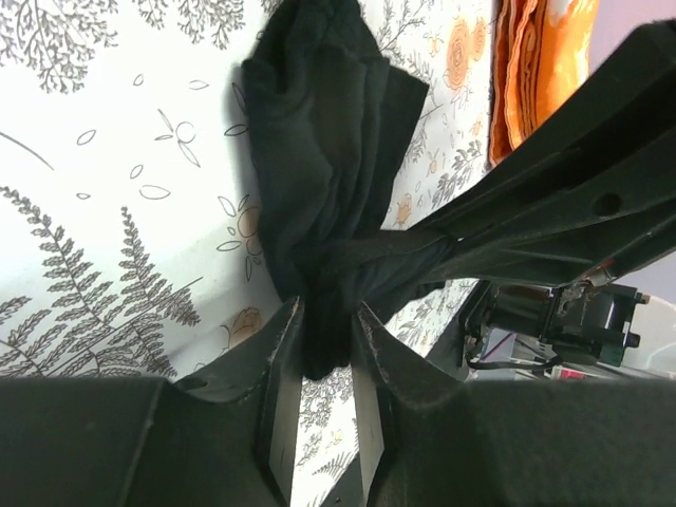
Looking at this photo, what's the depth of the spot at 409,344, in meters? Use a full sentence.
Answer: The estimated depth of the spot at 409,344 from the camera is 0.323 meters.
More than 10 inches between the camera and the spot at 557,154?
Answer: No
